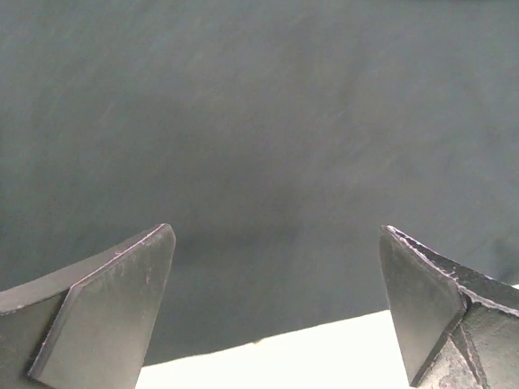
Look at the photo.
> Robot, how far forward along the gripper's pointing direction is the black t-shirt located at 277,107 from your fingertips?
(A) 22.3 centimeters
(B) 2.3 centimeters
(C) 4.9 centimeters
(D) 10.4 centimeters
(D)
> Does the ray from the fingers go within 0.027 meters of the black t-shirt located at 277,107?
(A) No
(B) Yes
(B)
